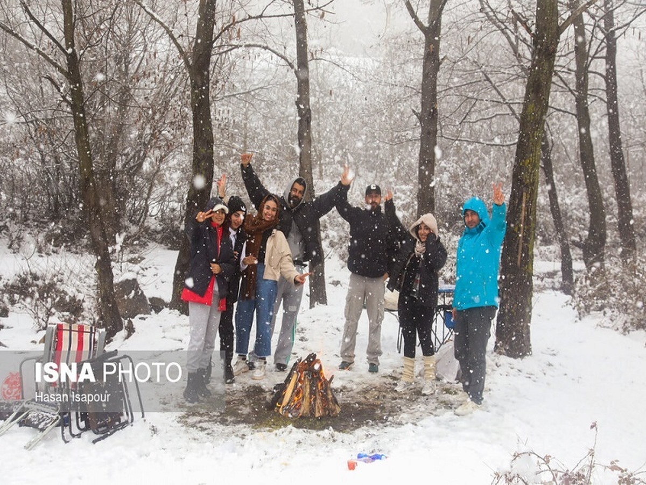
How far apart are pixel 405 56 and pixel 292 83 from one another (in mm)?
8762

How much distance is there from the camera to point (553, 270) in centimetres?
1502

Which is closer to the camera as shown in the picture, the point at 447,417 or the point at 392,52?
the point at 447,417

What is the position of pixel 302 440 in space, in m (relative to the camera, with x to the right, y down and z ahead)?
(-0.18, 1.71, 4.41)

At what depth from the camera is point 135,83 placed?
10719 millimetres

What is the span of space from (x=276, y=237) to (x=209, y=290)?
1.08m

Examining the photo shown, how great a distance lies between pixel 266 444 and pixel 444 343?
3829 mm

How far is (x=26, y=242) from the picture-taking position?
11.7 m

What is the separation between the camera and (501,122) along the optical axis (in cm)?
2112

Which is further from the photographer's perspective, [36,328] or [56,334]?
[36,328]

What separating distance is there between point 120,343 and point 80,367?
281 centimetres

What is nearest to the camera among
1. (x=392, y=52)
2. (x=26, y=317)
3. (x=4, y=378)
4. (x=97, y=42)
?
(x=4, y=378)

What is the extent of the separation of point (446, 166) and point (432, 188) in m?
9.83

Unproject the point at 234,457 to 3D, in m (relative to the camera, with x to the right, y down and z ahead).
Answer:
(-0.71, 1.74, 4.12)

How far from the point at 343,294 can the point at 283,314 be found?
20.5ft

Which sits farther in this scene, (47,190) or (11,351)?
(47,190)

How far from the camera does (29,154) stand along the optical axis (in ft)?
38.3

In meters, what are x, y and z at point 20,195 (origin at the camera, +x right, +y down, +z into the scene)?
(-7.39, -1.15, 12.40)

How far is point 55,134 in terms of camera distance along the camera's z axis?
11.0 meters

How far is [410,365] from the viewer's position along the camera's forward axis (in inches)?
236

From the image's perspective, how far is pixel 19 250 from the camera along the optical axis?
11.3 metres

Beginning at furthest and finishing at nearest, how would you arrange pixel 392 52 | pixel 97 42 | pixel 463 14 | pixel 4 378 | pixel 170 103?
pixel 392 52 > pixel 463 14 > pixel 170 103 > pixel 97 42 > pixel 4 378

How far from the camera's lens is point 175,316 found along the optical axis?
8188 mm
